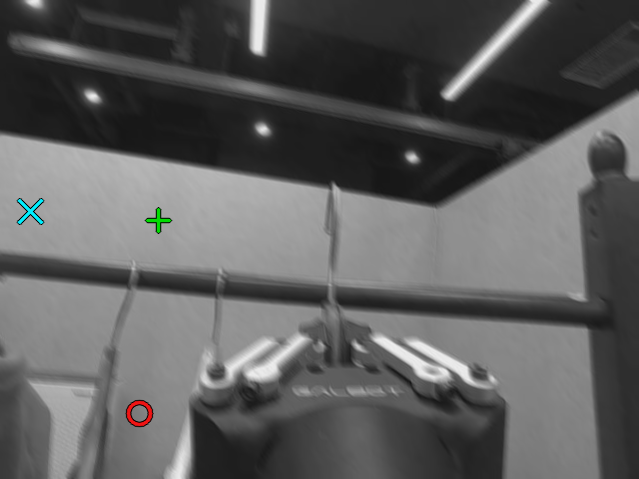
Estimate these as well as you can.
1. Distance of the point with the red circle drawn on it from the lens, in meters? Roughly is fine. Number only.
1.7
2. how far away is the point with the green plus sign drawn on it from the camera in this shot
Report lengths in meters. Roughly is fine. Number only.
1.8
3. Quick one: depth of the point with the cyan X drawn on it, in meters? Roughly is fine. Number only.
1.7
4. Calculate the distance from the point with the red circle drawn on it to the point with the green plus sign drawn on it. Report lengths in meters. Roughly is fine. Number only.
0.9
